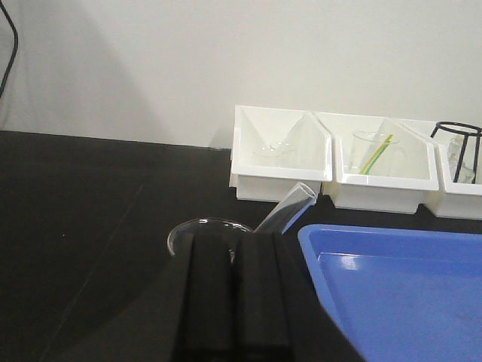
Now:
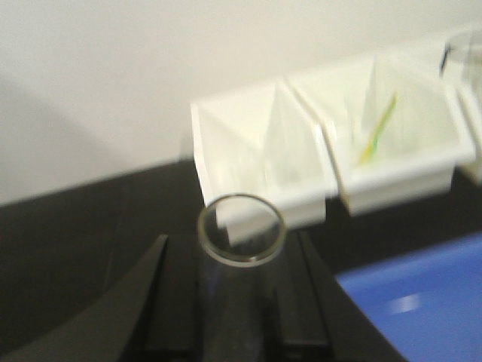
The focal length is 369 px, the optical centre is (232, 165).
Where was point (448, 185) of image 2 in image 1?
[414, 209]
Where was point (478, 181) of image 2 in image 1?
[438, 214]
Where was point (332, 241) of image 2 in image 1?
[315, 219]
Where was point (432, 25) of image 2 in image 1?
[435, 110]
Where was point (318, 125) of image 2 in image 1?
[331, 134]
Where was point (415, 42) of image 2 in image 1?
[418, 118]
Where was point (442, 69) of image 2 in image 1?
[432, 134]
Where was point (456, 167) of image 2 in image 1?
[423, 202]
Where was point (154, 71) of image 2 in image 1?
[216, 71]
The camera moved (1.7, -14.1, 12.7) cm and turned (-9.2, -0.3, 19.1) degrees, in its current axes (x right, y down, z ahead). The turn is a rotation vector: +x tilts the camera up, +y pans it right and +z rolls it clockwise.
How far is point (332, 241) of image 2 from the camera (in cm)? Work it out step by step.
In image 1: (315, 219)
Lens distortion: small
With the camera's turn undone = (315, 219) rotated by (9.2, 0.3, -19.1) degrees = (320, 130)
Parallax in y = 130 - 241 = -111 px
Pixels from centre = 130 - 165 = -35 px
Depth = (focal length · move down - pixels from centre · move ahead) / parallax = (369 · (-14.1) - (-35) · 12.7) / (-111) = (-5202.9 - (-444.5)) / (-111) = -4758.4 / (-111) = 42.9 cm
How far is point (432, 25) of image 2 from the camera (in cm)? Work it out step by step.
In image 1: (435, 110)
Lens distortion: small
With the camera's turn undone = (435, 110) rotated by (9.2, 0.3, -19.1) degrees = (407, -20)
Parallax in y = -20 - 25 = -45 px
Pixels from centre = -20 - 165 = -185 px
Depth = (focal length · move down - pixels from centre · move ahead) / parallax = (369 · (-14.1) - (-185) · 12.7) / (-45) = (-5202.9 - (-2349.5)) / (-45) = -2853.4 / (-45) = 63.4 cm
